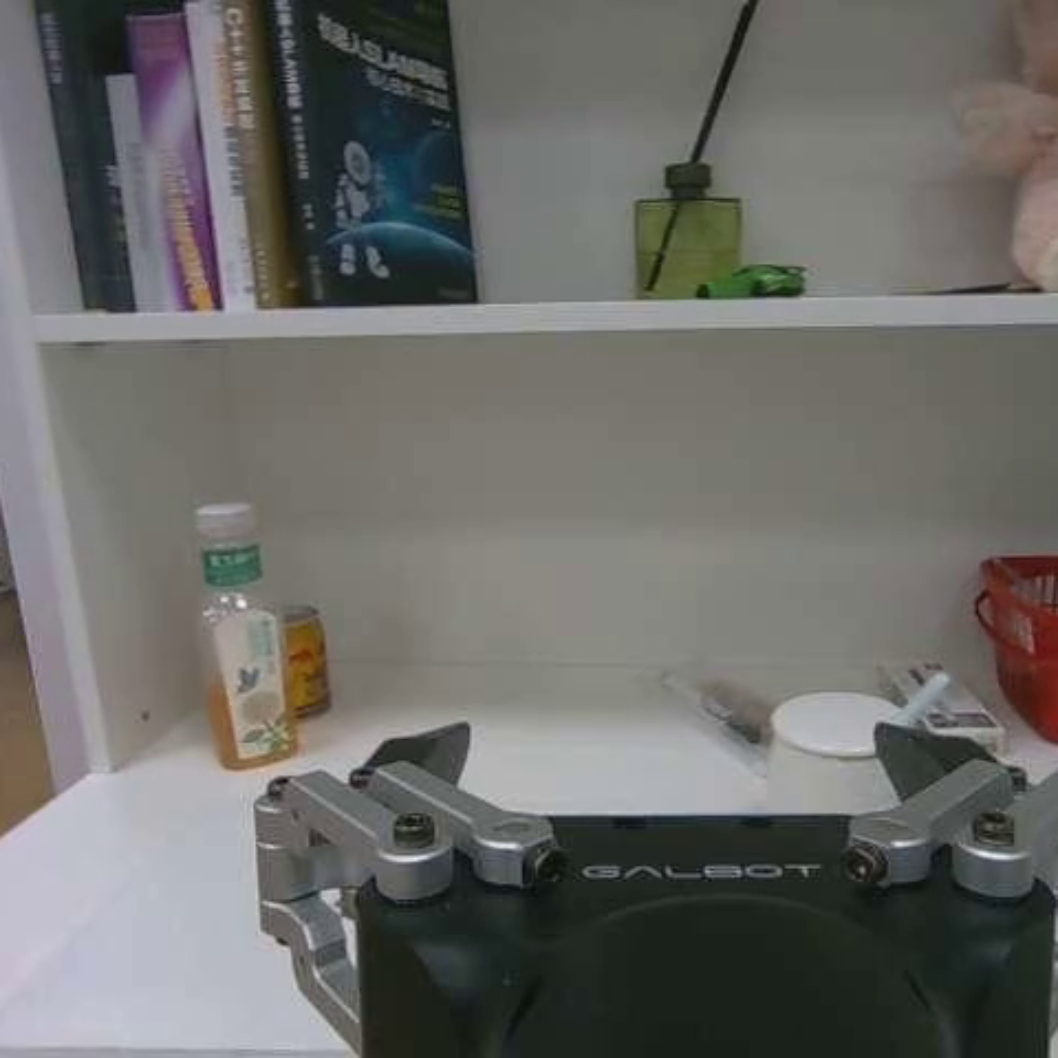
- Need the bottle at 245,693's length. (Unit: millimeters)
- 205mm
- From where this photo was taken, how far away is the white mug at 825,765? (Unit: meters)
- 0.493m
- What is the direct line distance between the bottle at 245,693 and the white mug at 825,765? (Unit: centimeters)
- 43.6cm
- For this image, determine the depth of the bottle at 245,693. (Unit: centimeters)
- 66.0cm
